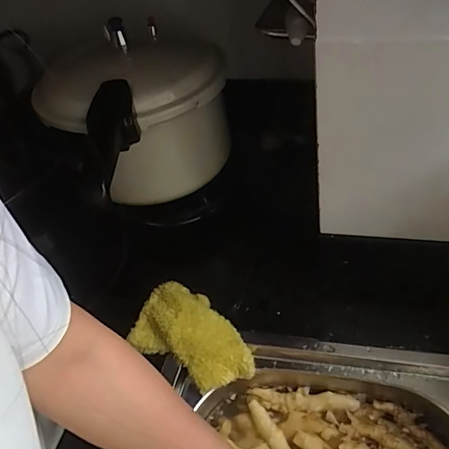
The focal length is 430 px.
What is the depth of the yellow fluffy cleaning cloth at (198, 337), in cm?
54.8
